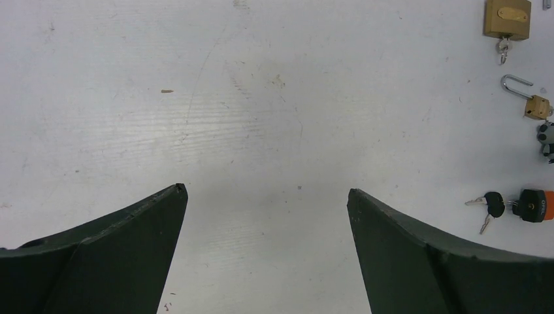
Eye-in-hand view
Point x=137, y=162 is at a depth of 12 in.
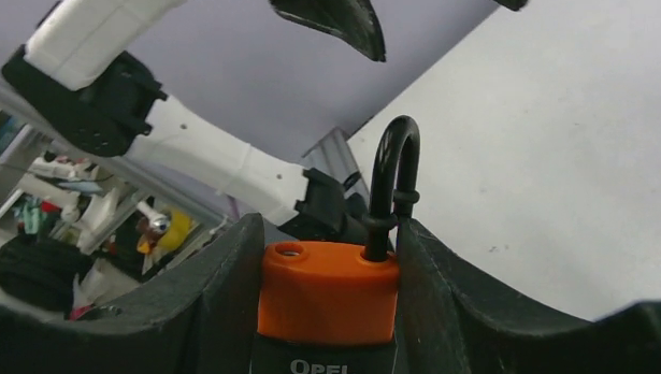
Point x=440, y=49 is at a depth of 32 in.
